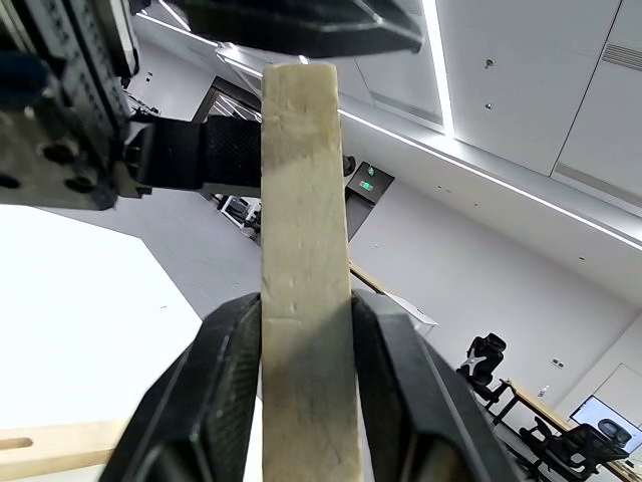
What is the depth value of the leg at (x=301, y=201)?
about 103mm
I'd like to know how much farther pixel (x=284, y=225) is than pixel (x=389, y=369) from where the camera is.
about 39mm
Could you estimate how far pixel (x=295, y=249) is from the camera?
about 97mm
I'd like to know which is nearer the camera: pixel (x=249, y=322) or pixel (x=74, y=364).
pixel (x=249, y=322)
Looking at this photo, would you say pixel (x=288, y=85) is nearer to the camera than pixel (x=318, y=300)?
no
